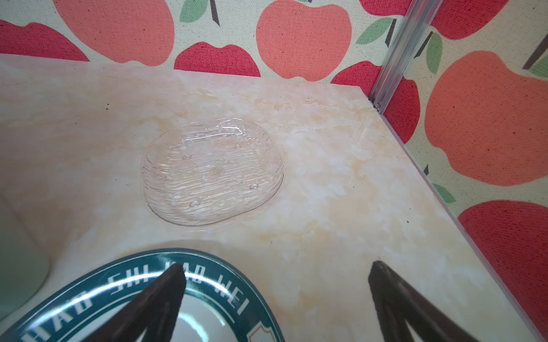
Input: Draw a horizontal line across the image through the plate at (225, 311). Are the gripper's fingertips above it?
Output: Yes.
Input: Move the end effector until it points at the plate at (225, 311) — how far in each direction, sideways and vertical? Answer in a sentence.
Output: For the TCP to aim directly at the plate at (225, 311), the required in-plane correction is 3.6 centimeters to the left and 6.3 centimeters down.
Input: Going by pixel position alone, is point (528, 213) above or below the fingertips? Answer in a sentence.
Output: Point (528, 213) appears above the fingertips in the frame.
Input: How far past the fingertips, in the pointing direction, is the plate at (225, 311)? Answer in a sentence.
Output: Along the gripper's pointing direction, the plate at (225, 311) lies ahead of the fingertips by 1.6 centimeters.
